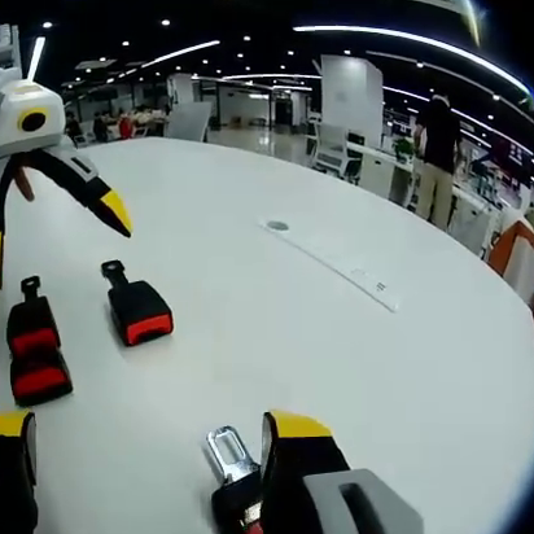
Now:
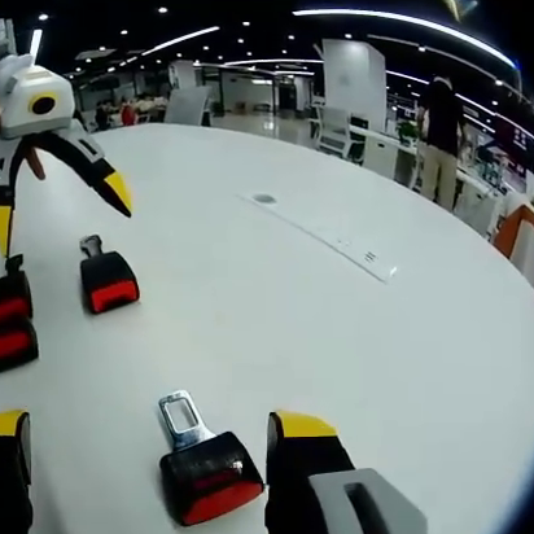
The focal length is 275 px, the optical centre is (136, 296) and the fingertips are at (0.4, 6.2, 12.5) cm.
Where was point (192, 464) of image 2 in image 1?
[247, 496]
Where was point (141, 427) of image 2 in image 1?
[188, 462]
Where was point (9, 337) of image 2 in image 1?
[41, 372]
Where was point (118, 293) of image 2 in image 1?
[154, 326]
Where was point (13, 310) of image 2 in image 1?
[40, 341]
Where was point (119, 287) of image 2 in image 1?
[155, 320]
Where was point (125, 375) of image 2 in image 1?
[166, 411]
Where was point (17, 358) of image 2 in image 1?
[50, 393]
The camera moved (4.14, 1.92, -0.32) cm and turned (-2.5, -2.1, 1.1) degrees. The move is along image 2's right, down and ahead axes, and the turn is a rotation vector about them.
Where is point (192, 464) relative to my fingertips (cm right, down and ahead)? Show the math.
Match in image 1: (247, 496)
Lens distortion: too large to triangulate
Depth by eye: about 12.4 cm
Right of the camera: about 3.0 cm
Down from the camera: about 8.9 cm
Offset = (right, down, depth) - fingertips = (3.0, 8.9, 12.4) - (0.4, 6.2, 12.5) = (2.6, 2.7, -0.1) cm
Between the fingers? no
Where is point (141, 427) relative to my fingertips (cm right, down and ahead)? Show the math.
Match in image 1: (188, 462)
Lens distortion: too large to triangulate
Depth by eye: about 17.1 cm
Right of the camera: about 0.4 cm
Down from the camera: about 8.8 cm
Offset = (right, down, depth) - fingertips = (0.4, 8.8, 17.1) - (0.4, 6.2, 12.5) = (0.0, 2.6, 4.6) cm
Between the fingers? no
